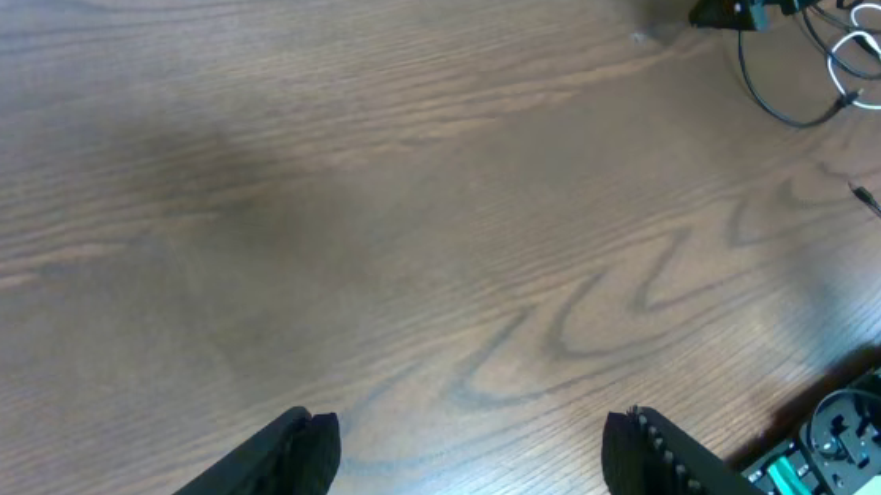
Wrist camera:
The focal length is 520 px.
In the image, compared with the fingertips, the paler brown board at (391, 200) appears higher.
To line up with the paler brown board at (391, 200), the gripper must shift left.
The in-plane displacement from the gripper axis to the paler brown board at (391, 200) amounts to 74 millimeters to the left and 88 millimeters down.
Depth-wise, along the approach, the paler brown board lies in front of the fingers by 369 millimeters.
